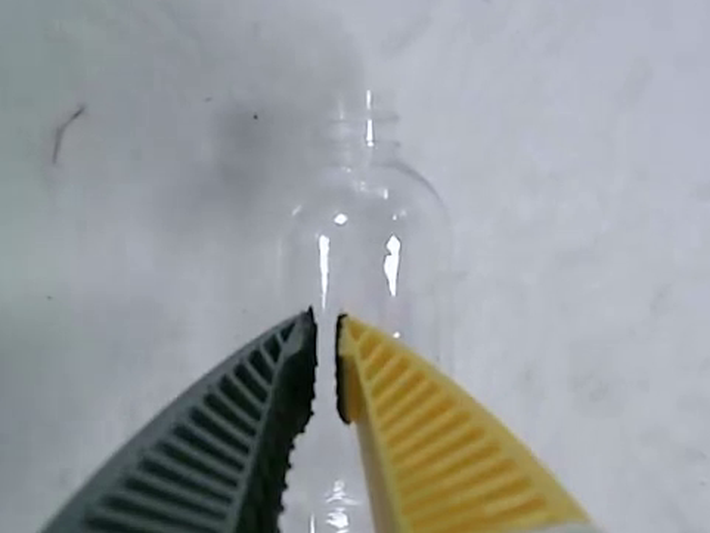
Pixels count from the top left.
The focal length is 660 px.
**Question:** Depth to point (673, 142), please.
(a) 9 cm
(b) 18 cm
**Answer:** b

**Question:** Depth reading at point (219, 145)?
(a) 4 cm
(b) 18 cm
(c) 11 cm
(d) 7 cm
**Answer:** b

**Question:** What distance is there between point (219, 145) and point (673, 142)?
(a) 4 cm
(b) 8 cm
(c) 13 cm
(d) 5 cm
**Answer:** c

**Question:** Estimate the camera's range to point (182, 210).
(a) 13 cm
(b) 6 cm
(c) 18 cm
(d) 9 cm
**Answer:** c

